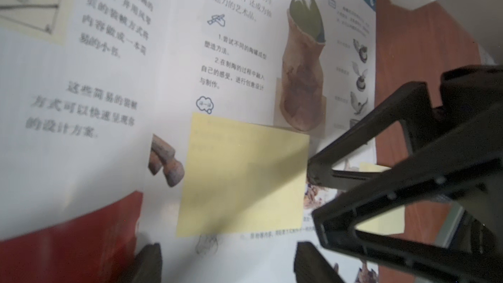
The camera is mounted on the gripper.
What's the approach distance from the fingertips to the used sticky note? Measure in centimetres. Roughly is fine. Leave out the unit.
3
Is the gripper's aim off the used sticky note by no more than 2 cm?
yes
